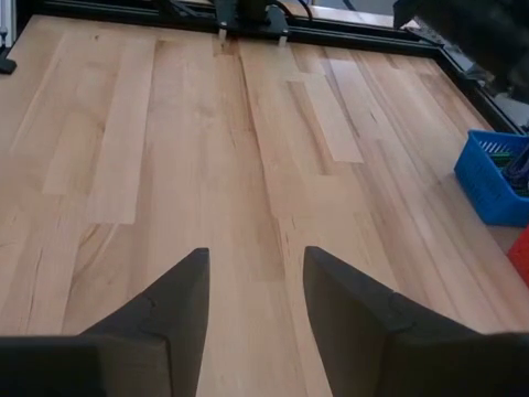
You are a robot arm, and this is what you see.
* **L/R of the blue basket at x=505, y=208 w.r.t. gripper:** right
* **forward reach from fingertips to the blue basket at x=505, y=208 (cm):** 26
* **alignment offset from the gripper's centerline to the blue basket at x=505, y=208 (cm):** right: 29; down: 9
